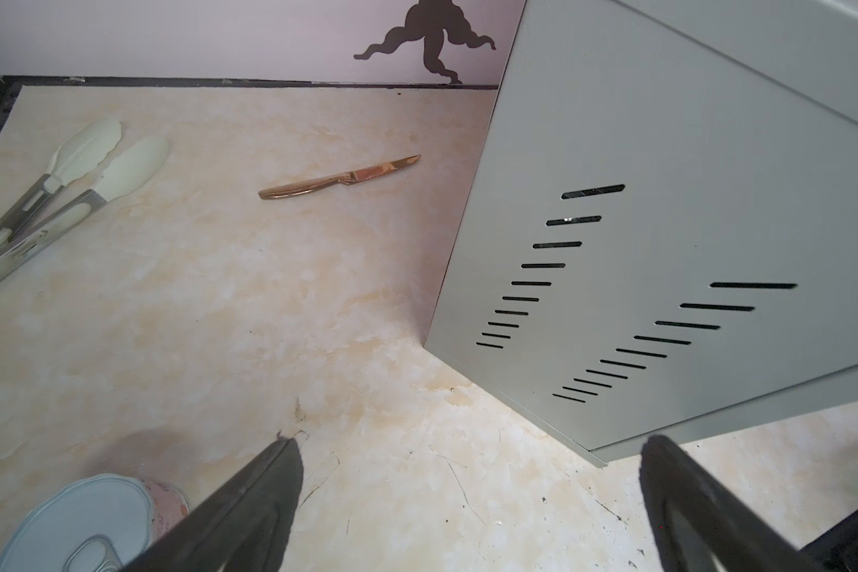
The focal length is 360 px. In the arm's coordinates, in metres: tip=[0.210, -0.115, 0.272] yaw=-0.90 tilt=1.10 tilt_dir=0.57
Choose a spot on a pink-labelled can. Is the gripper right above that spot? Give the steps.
Pink-labelled can: at (80, 534)
Going straight down, the gripper lands at: (407, 513)
Error right in the image ≈ -0.197 m
Error up in the image ≈ -0.011 m
Image right, in the arm's axes = (cos(yaw), sin(yaw)) = (cos(-0.90), sin(-0.90)) = (0.622, -0.783)
Image up, in the arm's axes = (-sin(yaw), cos(yaw)) = (0.783, 0.622)
Move = error right × image right + error up × image up = -0.197 × (0.622, -0.783) + (-0.011) × (0.783, 0.622) = (-0.131, 0.147) m
New position = tip + move = (0.210, -0.115) + (-0.131, 0.147) = (0.079, 0.032) m
Length of the move = √((-0.131)² + 0.147²) = 0.197 m
Lined up (within 0.02 m)? 0.197 ≥ 0.02, so no
